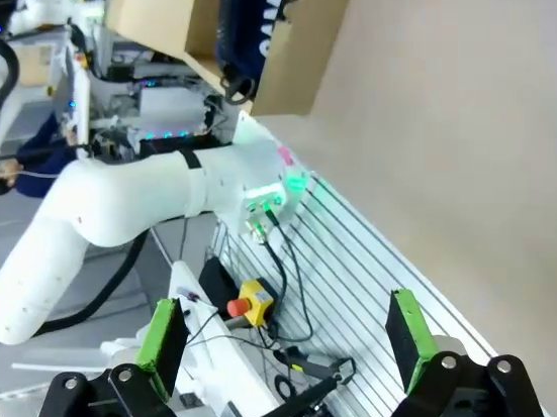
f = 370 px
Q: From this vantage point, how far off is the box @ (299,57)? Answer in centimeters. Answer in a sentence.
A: In camera coordinates, the box @ (299,57) has a depth of 36.9 cm.
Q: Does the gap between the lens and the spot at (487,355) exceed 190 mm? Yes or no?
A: Yes.
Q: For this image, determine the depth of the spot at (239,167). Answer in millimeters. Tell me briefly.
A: The spot at (239,167) sits 655 mm from the camera.
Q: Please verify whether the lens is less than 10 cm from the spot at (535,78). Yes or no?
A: No.
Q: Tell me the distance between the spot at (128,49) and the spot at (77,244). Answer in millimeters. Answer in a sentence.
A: The direct distance between the spot at (128,49) and the spot at (77,244) works out to 1747 mm.
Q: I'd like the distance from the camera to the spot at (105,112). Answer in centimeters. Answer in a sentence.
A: The camera sees the spot at (105,112) at a depth of 203.6 cm.
